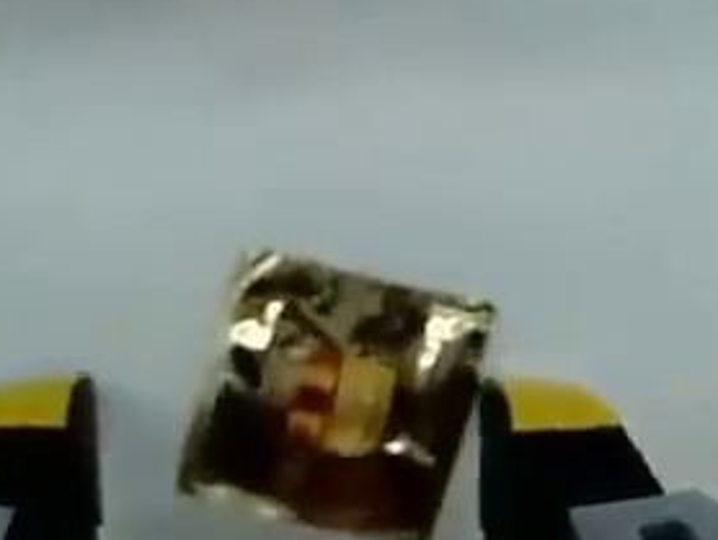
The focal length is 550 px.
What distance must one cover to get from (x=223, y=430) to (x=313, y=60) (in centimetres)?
10.2

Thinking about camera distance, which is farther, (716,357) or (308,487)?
(716,357)

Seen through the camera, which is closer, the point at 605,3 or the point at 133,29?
the point at 133,29

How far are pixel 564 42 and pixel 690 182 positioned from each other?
64mm

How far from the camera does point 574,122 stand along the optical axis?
0.155 metres

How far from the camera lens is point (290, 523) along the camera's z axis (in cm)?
13.1

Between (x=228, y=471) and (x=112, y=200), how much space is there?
0.077 metres

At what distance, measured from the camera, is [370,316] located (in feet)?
0.446

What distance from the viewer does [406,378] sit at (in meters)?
0.135

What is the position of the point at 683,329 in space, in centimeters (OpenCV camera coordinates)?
(10.3, 2.4, 15.3)

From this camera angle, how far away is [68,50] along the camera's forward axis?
0.446 ft

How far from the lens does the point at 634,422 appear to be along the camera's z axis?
148mm

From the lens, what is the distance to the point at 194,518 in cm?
12.9

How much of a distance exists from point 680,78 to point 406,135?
0.108m

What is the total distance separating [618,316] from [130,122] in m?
0.150

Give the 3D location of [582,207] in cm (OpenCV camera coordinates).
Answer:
(6.6, -1.5, 15.2)

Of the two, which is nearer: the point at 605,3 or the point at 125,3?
the point at 125,3

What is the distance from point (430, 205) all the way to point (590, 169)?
0.173 feet

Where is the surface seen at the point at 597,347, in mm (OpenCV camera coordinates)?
(69, 25, 148)

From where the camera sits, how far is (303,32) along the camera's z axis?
0.146m

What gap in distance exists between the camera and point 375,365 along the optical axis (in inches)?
5.29
